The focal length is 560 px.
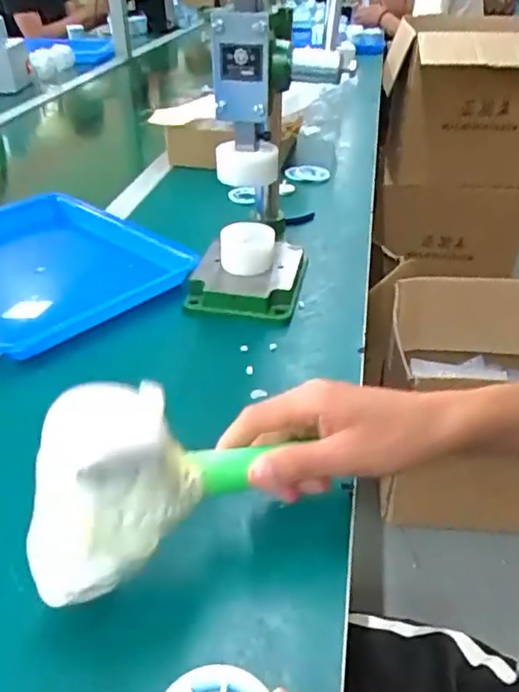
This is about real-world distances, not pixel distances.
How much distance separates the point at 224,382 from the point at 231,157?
0.220 meters

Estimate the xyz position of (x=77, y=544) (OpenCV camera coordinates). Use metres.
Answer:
(-0.091, 0.099, 0.282)

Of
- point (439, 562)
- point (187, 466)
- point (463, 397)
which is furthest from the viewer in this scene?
point (439, 562)

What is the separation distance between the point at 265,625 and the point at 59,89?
1345mm

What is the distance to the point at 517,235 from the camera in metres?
1.880

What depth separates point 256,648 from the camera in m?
0.325

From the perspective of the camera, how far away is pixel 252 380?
0.548m

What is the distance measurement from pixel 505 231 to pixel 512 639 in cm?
124.5

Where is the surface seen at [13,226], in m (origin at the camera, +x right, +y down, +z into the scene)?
(-0.338, -0.165, 0.773)

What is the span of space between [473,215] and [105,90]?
1223mm

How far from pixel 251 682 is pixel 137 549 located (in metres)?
0.084

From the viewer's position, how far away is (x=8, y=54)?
1398 millimetres

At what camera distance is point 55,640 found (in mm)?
334

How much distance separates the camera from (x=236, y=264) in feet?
2.009

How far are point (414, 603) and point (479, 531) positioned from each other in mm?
204

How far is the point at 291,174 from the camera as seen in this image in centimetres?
94.8

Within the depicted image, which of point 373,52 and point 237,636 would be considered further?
point 373,52

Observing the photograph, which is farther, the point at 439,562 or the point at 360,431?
the point at 439,562

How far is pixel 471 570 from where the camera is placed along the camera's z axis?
3.907ft

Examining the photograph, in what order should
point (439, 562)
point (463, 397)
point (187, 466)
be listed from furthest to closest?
point (439, 562) > point (463, 397) > point (187, 466)

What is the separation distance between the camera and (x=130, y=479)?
0.878 ft

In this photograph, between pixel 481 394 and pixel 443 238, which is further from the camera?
pixel 443 238

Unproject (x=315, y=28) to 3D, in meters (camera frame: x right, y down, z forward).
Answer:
(0.196, -1.109, 1.969)
